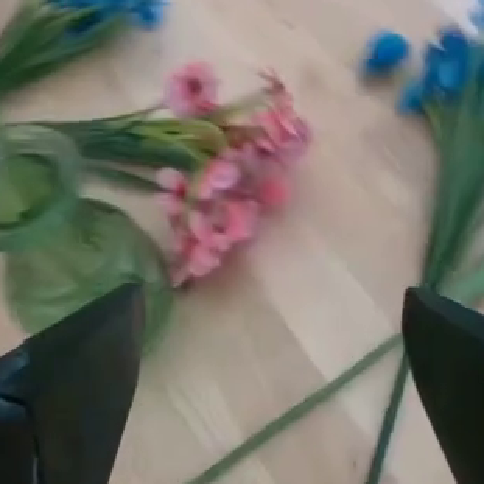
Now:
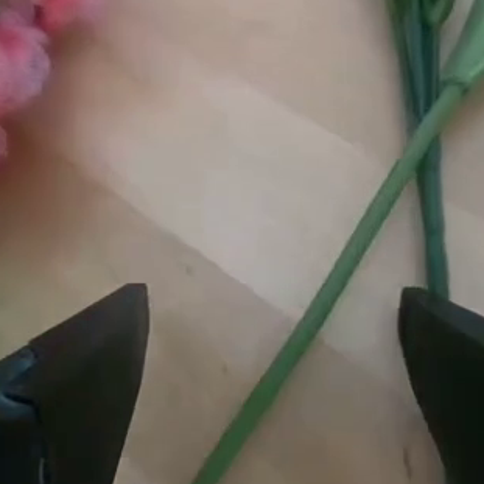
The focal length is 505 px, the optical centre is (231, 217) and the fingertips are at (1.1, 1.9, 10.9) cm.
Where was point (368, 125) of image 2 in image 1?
[392, 304]
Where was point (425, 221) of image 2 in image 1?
[400, 368]
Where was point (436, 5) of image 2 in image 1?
[448, 265]
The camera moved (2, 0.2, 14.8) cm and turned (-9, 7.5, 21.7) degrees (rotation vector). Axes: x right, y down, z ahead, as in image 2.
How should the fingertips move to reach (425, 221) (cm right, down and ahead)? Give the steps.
In image 1: (400, 368)
Lens distortion: small
Without the rotation = (400, 368) rotated by (9, -7.5, -21.7) degrees = (354, 227)
Parallax in x = 354 - 425 = -71 px
Pixels from centre = 354 - 231 = 123 px
Depth = (focal length × move right - pixels from centre × move ahead) / parallax = (505 × 2 - 123 × 14.8) / (-71) = (1010 - 1820.4) / (-71) = -810.4 / (-71) = 11.4 cm
Right of the camera = (x - centre x) × depth / focal length = (425 - 231) × 11.4 / 505 = 4.4 cm
Down from the camera = (y - centre y) × depth / focal length = (221 - 217) × 11.4 / 505 = 0.1 cm
Offset = (right, down, depth) - fingertips = (4.4, 0.1, 11.4) - (1.1, 1.9, 10.9) = (3.3, -1.8, 0.5) cm
Between the fingers? maybe
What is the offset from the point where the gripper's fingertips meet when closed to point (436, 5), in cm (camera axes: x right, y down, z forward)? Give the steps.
In image 1: (448, 265)
Lens distortion: small
Without the rotation = (448, 265) rotated by (9, -7.5, -21.7) degrees = (364, 118)
Parallax in y = 118 - 5 = 113 px
Pixels from centre = 118 - 217 = -99 px
Depth = (focal length × move down - pixels from centre × move ahead) / parallax = (505 × 0.2 - (-99) × 14.8) / 113 = (101 - (-1465.2)) / 113 = 1566.2 / 113 = 13.9 cm
Right of the camera = (x - centre x) × depth / focal length = (436 - 231) × 13.9 / 505 = 5.6 cm
Down from the camera = (y - centre y) × depth / focal length = (5 - 217) × 13.9 / 505 = -5.8 cm
Offset = (right, down, depth) - fingertips = (5.6, -5.8, 13.9) - (1.1, 1.9, 10.9) = (4.5, -7.7, 3.0) cm
Between the fingers? no
